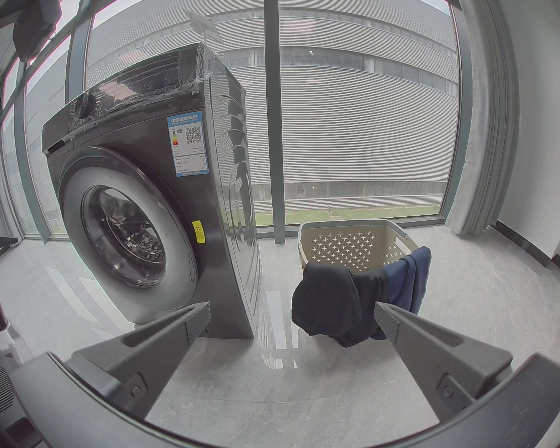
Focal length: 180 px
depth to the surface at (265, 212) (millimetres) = 1172
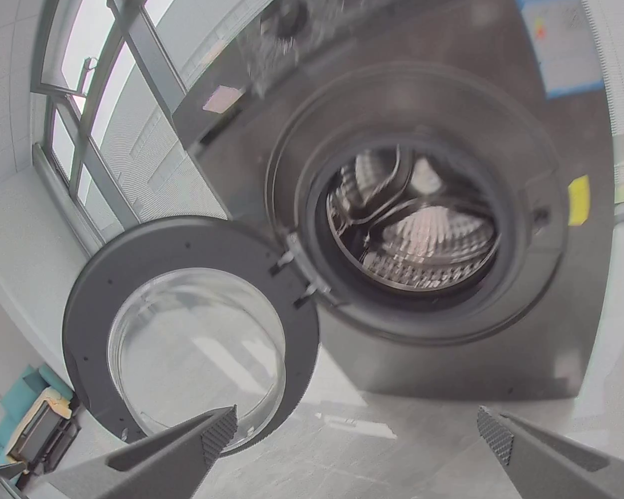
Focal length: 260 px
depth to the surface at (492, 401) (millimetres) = 442
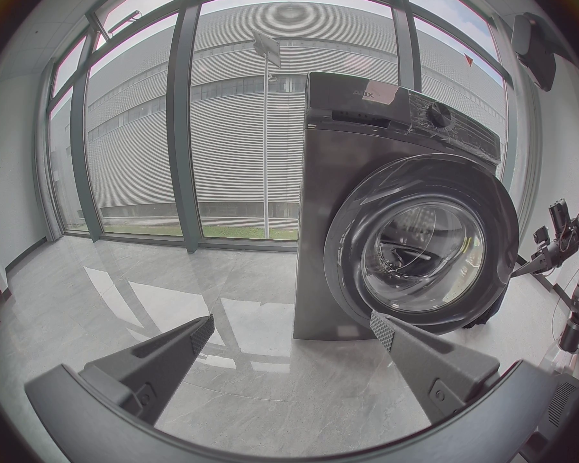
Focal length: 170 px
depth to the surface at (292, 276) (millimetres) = 967
